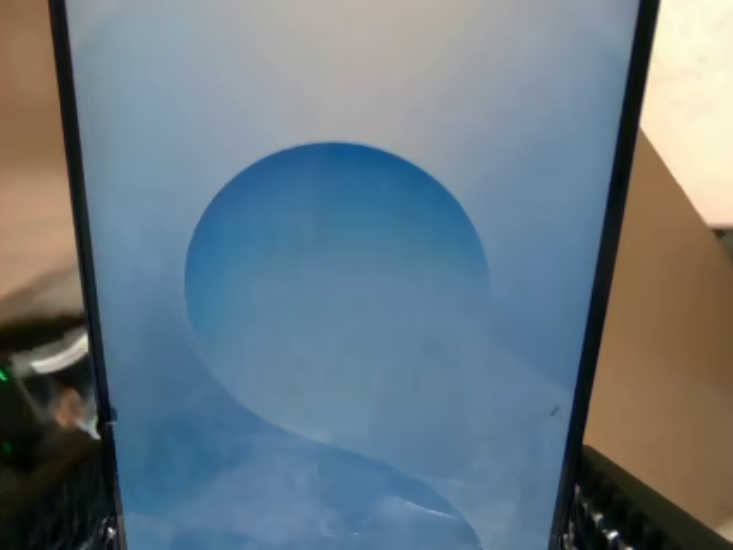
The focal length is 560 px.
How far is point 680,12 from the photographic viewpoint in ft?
2.084

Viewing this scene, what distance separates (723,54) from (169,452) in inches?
28.09

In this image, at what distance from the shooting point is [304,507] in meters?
0.092

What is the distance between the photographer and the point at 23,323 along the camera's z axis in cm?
51.7

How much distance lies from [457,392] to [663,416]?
953 millimetres

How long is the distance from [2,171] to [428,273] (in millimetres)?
266

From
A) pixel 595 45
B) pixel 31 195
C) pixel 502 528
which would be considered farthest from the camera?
pixel 31 195

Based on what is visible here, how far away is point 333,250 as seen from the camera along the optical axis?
7.9cm

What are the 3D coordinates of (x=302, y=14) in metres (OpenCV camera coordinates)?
(-0.008, -0.033, 0.070)

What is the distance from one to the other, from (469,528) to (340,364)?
1.39 inches

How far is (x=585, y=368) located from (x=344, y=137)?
0.048 metres

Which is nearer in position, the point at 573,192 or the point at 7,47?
the point at 573,192

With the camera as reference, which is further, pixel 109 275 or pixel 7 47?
pixel 7 47

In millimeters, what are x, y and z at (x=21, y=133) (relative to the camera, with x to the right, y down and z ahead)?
(-156, -64, 245)

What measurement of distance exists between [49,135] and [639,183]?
866 millimetres

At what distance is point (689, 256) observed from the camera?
88.7 centimetres

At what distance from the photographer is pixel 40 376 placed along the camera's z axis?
0.521 meters

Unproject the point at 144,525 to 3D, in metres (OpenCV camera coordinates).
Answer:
(-0.037, 0.042, 0.092)

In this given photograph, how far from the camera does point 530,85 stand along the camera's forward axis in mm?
72

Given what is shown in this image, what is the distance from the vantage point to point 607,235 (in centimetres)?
7.8

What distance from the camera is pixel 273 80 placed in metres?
0.072

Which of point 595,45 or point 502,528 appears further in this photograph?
point 502,528

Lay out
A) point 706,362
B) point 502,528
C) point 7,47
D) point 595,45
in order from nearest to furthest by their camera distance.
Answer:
point 595,45 < point 502,528 < point 7,47 < point 706,362
